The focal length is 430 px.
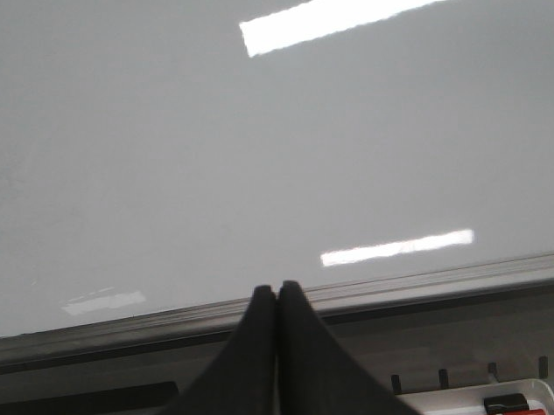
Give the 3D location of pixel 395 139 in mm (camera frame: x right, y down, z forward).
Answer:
(86, -50, 310)

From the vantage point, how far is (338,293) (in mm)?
305

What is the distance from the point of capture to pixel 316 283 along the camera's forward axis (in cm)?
31.0

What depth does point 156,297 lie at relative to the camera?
332 mm

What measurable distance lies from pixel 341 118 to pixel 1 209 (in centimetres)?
29.7

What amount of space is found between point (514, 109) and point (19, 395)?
477 mm

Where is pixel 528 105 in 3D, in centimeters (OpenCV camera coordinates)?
(17.3, -7.1, 29.6)

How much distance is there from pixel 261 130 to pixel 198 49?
8.9 cm

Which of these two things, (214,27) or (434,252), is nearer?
(434,252)

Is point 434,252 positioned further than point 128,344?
No

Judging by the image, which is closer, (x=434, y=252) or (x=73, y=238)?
(x=434, y=252)

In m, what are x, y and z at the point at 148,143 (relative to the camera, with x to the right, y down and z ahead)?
(-0.105, -0.052, 0.349)

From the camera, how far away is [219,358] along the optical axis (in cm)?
7.9

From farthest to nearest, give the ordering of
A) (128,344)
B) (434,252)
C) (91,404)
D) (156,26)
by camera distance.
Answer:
(91,404)
(156,26)
(128,344)
(434,252)

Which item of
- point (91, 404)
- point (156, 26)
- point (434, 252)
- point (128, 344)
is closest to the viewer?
point (434, 252)

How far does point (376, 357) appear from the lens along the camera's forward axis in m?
0.37

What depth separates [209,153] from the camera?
0.34m

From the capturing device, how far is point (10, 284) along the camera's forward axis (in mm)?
359

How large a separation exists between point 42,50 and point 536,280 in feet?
1.42

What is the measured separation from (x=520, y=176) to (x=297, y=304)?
254 mm

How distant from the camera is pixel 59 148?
14.41 inches

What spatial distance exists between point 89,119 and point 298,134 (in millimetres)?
180

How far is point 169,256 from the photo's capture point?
0.33 meters
